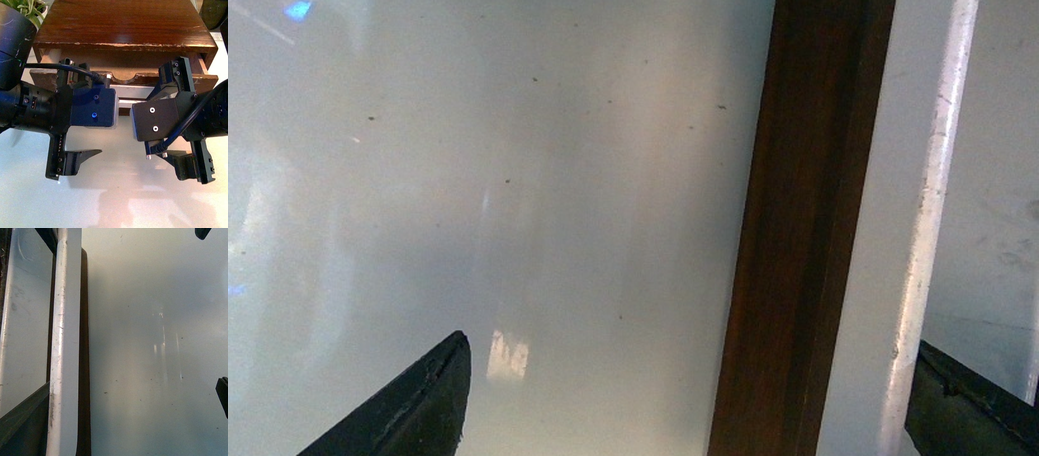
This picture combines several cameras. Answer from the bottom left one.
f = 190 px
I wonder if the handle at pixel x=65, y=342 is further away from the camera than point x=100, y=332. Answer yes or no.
no
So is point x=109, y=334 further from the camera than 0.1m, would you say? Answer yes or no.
yes
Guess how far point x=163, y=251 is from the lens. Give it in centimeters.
approx. 25.9cm
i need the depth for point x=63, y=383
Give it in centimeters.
approx. 8.3cm
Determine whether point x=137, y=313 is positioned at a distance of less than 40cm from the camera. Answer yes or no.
yes
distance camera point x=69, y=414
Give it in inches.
approx. 3.3in
